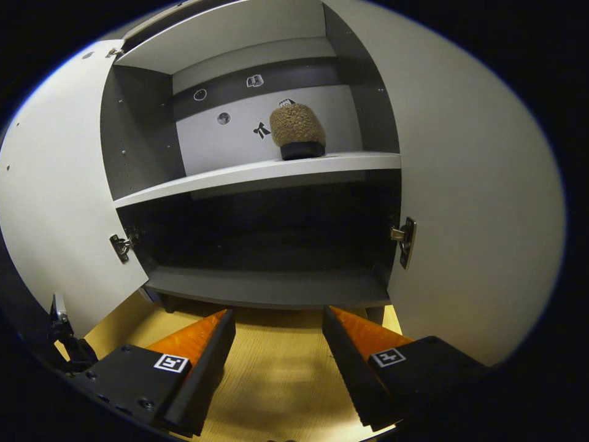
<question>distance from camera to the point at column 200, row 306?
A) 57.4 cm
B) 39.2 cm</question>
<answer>B</answer>
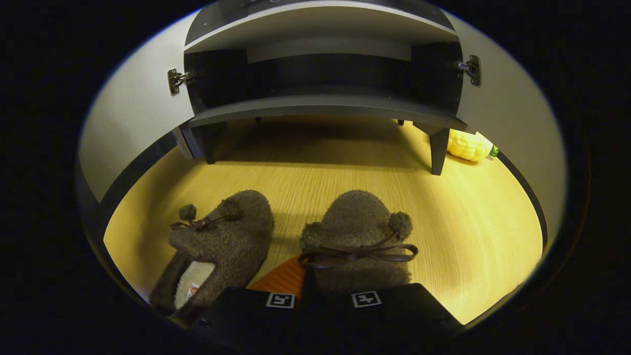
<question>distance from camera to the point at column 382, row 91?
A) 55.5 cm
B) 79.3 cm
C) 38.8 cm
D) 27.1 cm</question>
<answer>D</answer>
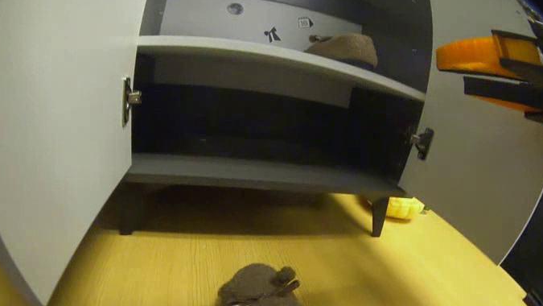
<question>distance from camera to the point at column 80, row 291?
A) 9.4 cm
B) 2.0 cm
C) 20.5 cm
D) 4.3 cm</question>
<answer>C</answer>
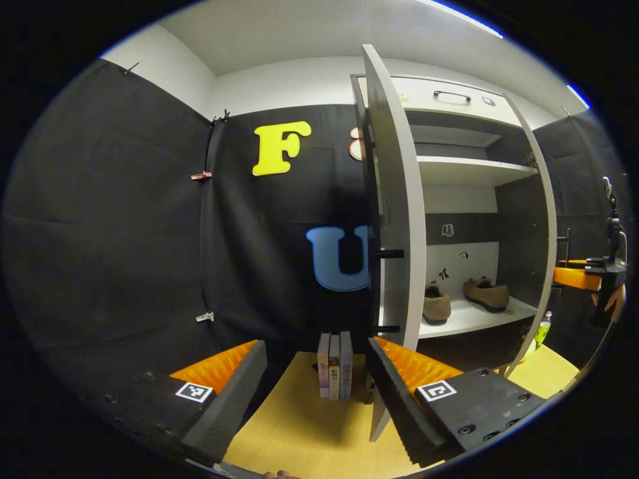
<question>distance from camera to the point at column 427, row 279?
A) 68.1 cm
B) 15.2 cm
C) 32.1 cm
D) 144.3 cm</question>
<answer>A</answer>
